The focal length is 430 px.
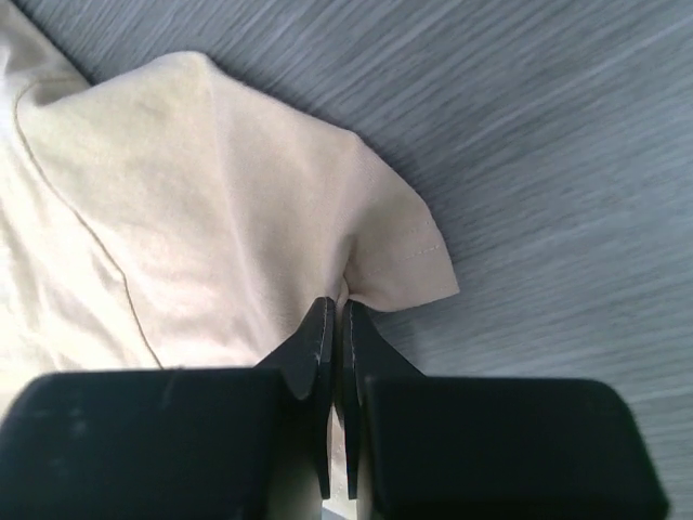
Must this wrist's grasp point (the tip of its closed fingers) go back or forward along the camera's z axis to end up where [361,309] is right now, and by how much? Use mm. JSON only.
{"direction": "back", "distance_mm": 18}

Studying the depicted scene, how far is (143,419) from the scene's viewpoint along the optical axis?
0.032 metres

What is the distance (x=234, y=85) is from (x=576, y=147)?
10.4 centimetres

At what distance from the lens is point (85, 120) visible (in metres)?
0.159

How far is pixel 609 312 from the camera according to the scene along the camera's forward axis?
0.393 feet

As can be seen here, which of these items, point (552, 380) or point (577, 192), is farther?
point (577, 192)

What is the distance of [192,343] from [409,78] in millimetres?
144

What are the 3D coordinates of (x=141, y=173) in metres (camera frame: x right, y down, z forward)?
(-0.080, -0.033, 0.164)

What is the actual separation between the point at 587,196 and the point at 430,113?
0.158 feet

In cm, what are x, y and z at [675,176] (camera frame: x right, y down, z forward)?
(8.0, -2.0, 10.3)

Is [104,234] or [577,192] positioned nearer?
[577,192]

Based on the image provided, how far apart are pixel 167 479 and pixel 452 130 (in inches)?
4.42

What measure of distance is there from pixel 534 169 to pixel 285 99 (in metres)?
0.079

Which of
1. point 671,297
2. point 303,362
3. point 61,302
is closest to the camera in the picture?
point 303,362

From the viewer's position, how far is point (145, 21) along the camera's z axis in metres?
0.149

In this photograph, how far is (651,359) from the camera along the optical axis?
0.392ft

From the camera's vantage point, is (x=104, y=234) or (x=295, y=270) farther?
(x=104, y=234)

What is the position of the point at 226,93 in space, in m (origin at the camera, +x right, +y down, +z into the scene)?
(-0.040, -0.054, 0.138)

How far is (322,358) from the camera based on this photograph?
9.1 cm

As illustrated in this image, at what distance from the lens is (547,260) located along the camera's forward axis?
0.399 ft

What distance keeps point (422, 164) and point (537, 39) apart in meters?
0.042

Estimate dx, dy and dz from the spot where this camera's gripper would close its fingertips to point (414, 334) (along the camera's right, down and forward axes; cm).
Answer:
(2.6, 0.8, -0.1)

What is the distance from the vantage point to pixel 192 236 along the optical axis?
0.552 feet

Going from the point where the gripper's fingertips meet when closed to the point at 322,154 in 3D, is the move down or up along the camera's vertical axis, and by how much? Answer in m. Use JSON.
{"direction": "up", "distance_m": 0.051}

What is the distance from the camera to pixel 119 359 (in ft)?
0.714

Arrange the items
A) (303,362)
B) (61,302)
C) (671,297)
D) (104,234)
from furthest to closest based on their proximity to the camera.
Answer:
(61,302)
(104,234)
(671,297)
(303,362)

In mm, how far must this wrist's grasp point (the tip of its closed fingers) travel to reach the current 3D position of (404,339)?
25
